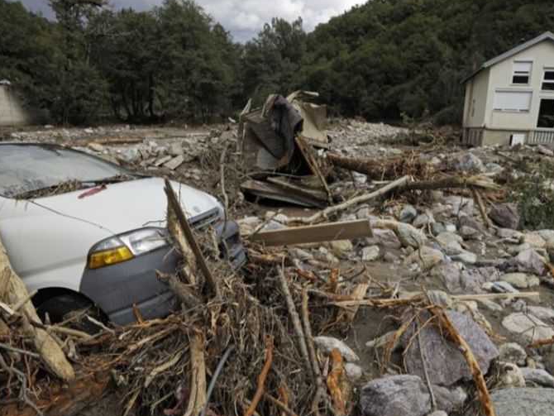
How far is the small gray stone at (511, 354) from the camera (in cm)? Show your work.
Edge pixels: (499, 355), (527, 355)
True size ≈ 23.1 cm
Size in the image = 527 − 499 = 28 px
Focal length ≈ 410 px
Distance = focal length × true size ÷ size in the image = 410 × 23.1 ÷ 28 = 338.2 cm
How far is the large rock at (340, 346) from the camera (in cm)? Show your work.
Edge pixels: (313, 339), (359, 357)
True size ≈ 38.8 cm
Size in the image = √((359 − 313)² + (357 − 339)²) = 49 px
Distance = focal length × true size ÷ size in the image = 410 × 38.8 ÷ 49 = 324.7 cm
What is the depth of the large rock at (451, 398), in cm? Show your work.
Edge pixels: (433, 397), (467, 397)
True size ≈ 23.4 cm
Size in the image = 467 − 433 = 34 px
Distance = focal length × true size ÷ size in the image = 410 × 23.4 ÷ 34 = 282.2 cm
